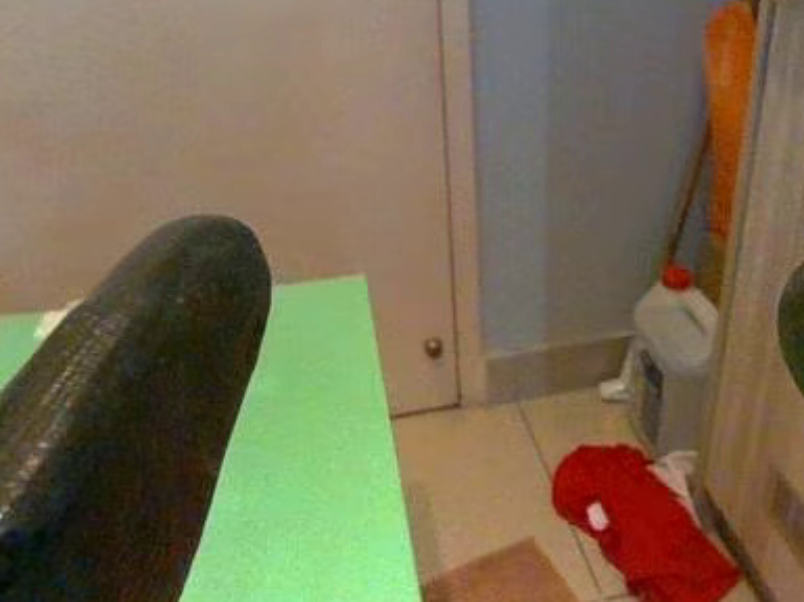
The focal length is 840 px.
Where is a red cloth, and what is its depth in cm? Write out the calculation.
Location: (669, 563)
Edge pixels: (608, 559), (674, 498)
Apparent span = √((674 − 608)² + (559 − 498)²) = 90 px
Actual span ≈ 11.0 cm
Depth = focal length × actual span / apparent span = 840 × 11.0 / 90 = 102.7 cm
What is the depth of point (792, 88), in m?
0.741
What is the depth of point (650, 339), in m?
1.073
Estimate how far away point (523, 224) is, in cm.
113.2
